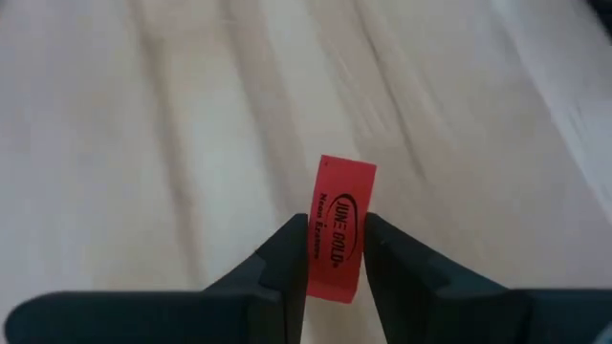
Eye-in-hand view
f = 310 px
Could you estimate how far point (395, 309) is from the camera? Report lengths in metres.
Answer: Approximately 0.078 m.
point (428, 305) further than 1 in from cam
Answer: yes
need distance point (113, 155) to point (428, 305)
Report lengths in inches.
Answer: approx 6.3 in
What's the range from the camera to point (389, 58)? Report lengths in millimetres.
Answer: 157 mm from the camera.
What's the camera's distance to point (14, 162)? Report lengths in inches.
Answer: Close to 6.3 in.
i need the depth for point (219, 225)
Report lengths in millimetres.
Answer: Depth: 146 mm.
